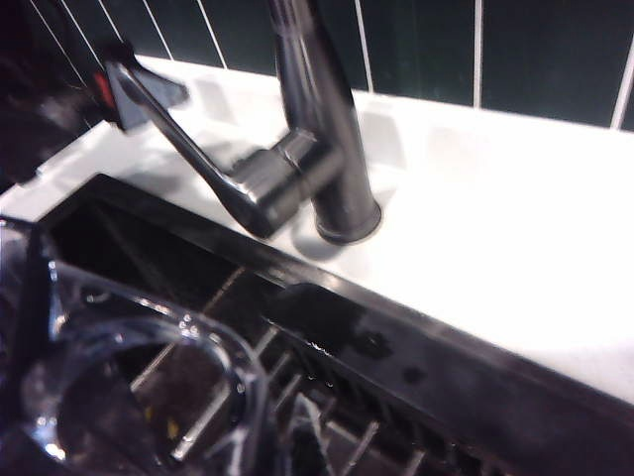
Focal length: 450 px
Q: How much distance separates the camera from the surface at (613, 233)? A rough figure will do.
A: 27 cm, roughly.
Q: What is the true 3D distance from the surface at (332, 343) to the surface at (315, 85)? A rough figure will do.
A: I'd say 14 cm.
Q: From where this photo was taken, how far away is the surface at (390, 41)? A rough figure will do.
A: 29 cm.
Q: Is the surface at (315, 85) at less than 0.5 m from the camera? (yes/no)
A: Yes.
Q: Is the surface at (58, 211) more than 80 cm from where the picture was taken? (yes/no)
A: No.
